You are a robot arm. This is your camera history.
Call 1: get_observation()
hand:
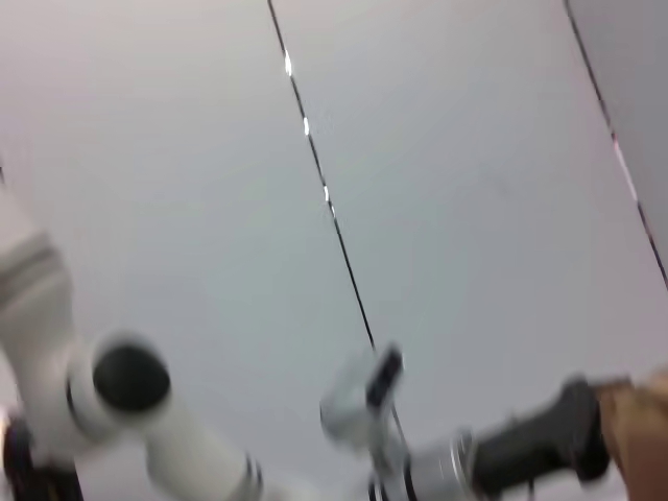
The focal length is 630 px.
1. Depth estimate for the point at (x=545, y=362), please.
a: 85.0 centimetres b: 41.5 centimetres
a
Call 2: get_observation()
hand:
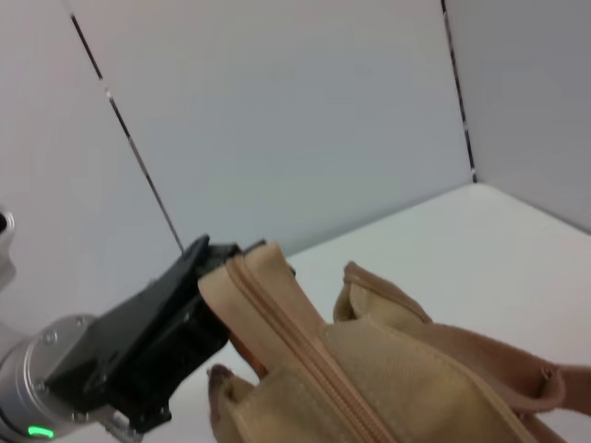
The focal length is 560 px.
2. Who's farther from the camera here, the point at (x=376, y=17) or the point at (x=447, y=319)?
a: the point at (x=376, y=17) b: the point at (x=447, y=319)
a
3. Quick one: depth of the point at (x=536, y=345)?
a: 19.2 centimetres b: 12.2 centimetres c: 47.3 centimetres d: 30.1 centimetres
c
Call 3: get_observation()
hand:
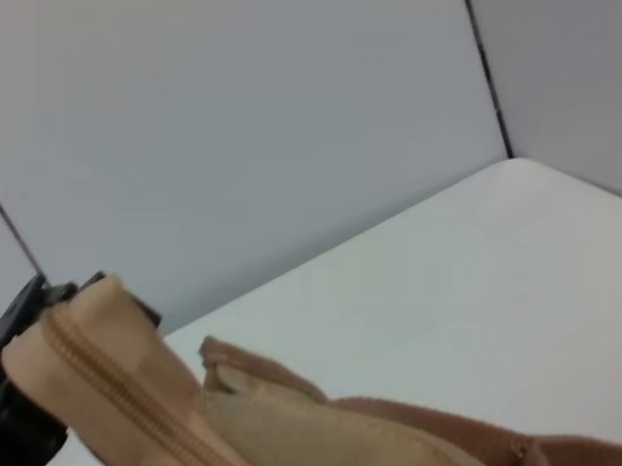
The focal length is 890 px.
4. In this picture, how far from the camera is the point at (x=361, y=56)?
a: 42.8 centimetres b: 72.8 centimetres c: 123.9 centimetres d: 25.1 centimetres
b
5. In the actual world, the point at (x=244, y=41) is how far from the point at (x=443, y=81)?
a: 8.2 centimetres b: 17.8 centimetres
b
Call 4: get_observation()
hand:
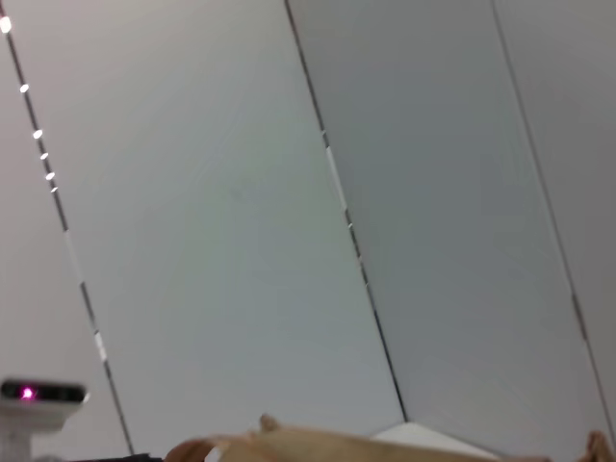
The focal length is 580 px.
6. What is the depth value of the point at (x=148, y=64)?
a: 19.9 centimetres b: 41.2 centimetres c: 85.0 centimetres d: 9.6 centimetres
c
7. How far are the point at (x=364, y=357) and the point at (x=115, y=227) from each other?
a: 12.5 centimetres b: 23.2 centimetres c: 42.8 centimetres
c
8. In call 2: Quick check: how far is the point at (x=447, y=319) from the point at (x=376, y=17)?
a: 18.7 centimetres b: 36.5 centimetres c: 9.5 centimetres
b
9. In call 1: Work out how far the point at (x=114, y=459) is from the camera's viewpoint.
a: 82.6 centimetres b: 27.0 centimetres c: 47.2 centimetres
a
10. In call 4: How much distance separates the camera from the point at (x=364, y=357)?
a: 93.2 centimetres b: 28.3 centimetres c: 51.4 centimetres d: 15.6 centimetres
a
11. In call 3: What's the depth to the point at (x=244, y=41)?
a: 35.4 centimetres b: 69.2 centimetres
b
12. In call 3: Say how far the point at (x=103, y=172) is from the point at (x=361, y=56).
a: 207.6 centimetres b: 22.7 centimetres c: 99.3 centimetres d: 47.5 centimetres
b
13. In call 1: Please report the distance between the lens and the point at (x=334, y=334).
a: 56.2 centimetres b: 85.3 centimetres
b
